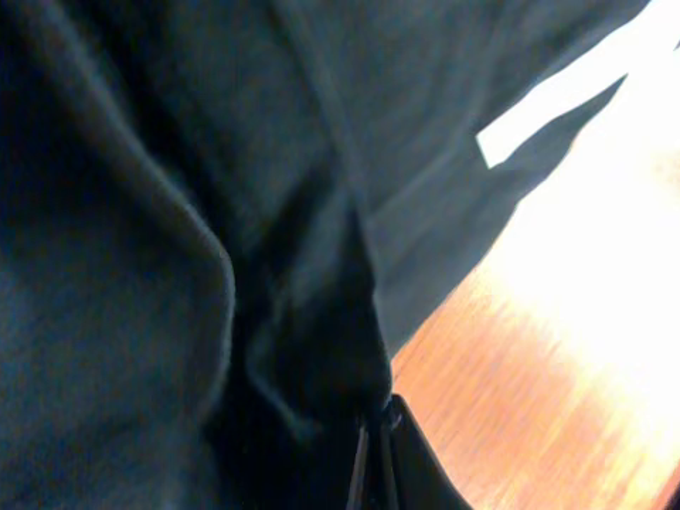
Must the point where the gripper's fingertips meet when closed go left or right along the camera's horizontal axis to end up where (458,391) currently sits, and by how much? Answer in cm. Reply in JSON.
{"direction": "right", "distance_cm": 4.1}

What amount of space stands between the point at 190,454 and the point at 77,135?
0.279ft

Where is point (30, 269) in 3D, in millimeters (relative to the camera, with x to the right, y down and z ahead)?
(-64, 3, 101)

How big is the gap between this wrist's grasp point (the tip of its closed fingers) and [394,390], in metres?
0.077

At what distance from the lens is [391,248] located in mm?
138

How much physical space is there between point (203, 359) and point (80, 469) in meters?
0.040

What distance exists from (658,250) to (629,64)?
10.6 centimetres

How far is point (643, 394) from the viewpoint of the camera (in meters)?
0.234

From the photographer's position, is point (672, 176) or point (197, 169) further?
point (672, 176)

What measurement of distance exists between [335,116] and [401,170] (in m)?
0.025

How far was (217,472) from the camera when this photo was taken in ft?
0.437

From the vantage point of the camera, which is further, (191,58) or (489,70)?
(489,70)

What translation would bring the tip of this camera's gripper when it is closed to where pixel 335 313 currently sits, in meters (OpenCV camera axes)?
(-0.008, -0.017, 0.040)

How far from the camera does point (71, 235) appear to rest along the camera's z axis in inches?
4.03

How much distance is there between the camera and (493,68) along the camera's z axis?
13.3cm

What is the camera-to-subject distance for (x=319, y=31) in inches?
4.38

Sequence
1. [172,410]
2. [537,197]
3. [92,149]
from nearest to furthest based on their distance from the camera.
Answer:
[92,149] → [172,410] → [537,197]

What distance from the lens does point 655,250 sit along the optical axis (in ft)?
0.685

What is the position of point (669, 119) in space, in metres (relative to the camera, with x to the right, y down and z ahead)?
(0.147, -0.060, 0.191)

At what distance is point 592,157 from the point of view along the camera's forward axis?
17.9cm

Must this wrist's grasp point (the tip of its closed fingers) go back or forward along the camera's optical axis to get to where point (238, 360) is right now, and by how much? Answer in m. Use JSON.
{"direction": "forward", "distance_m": 0.031}

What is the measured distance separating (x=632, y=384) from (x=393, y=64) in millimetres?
211

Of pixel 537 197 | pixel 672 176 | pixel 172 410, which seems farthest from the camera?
pixel 672 176

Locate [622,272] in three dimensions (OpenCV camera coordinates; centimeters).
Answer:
(13.2, 0.8, 20.3)

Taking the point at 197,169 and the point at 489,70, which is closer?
the point at 197,169

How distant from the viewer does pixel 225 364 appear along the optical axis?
0.125m

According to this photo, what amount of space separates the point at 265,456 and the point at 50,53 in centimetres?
11.2
